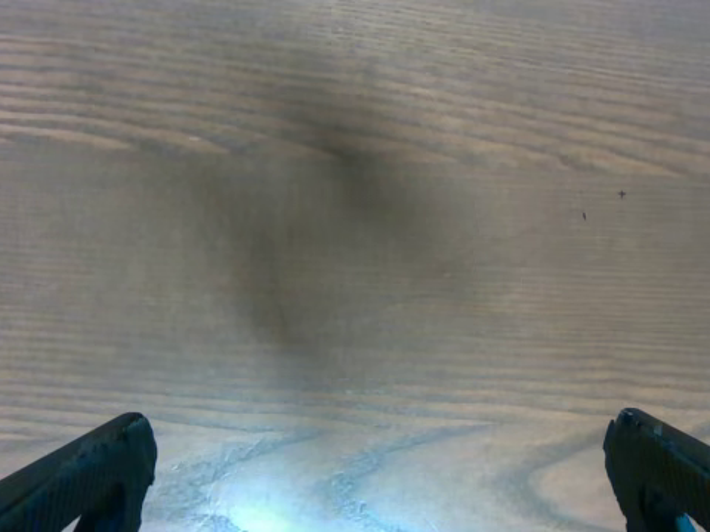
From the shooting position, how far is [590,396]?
0.31m

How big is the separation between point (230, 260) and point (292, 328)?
0.06 metres

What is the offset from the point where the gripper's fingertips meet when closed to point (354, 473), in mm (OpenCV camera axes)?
(-5, 92, 195)

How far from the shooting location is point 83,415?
28.4 centimetres

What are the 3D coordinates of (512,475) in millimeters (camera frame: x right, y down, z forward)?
(100, 132, 297)

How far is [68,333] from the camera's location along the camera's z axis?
0.29 meters

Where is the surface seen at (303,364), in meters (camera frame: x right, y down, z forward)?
(-0.031, 0.061, 0.302)

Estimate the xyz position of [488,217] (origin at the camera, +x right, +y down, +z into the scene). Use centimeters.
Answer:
(9.5, -3.4, 33.7)

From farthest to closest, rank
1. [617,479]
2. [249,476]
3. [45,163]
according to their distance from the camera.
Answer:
[45,163], [249,476], [617,479]

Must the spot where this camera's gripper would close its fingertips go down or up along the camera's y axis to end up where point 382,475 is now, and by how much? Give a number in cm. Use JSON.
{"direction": "down", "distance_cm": 9.3}

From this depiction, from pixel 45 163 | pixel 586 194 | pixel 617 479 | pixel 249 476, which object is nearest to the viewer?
pixel 617 479

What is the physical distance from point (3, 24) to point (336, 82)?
0.23 m

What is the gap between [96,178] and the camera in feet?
1.04

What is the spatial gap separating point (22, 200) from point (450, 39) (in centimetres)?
31.9

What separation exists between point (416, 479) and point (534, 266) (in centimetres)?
16.3

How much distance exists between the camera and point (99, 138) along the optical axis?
0.33 metres

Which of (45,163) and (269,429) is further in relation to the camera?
(45,163)

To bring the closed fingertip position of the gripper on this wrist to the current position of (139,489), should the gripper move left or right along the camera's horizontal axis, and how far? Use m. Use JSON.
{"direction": "left", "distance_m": 0.045}

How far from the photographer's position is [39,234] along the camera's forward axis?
30.7 cm

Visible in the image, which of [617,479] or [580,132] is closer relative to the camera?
[617,479]

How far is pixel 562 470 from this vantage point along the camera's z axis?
0.985ft

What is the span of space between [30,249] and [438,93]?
11.52 inches

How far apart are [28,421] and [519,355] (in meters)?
0.30

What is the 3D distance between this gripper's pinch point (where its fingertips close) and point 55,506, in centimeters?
5.3

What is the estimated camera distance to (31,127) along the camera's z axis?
322 mm

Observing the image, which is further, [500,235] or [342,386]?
[500,235]

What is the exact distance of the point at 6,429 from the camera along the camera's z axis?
279 millimetres
